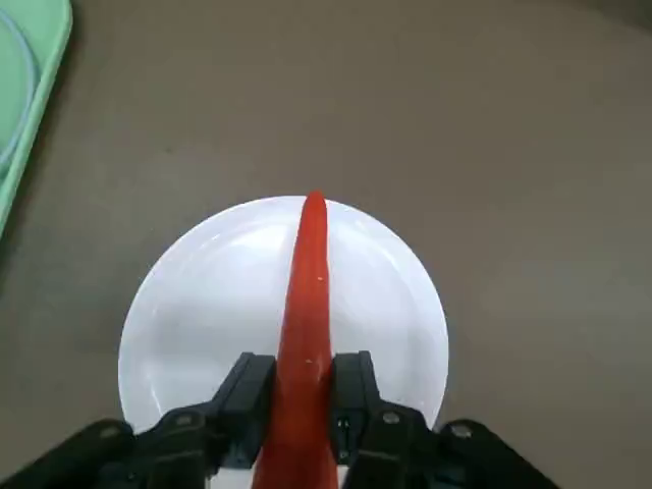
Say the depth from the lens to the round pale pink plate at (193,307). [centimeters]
21.7 cm
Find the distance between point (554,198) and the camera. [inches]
10.9 in
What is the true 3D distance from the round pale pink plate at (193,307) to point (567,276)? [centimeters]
25.0 cm
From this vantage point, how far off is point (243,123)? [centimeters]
23.8 cm
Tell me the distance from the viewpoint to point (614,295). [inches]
11.1 in
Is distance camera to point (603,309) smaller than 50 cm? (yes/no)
yes
